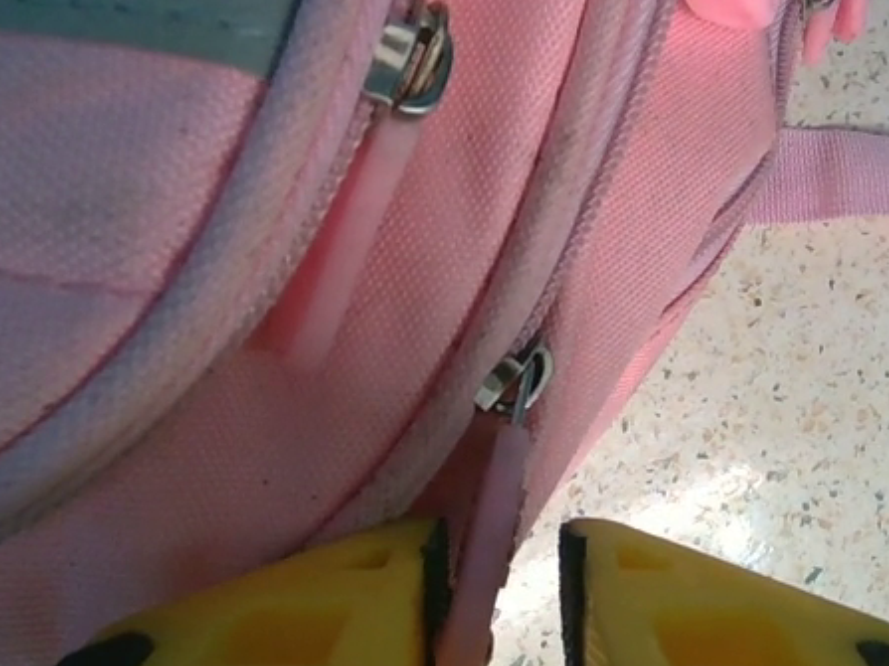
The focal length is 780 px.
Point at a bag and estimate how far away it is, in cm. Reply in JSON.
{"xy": [263, 253], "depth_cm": 6.6}
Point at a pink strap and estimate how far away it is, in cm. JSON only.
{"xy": [834, 173], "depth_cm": 19.3}
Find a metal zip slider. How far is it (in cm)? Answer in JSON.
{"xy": [408, 74], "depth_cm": 7.0}
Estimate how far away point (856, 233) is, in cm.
20.0
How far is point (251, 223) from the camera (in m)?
0.064
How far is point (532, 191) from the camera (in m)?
0.082
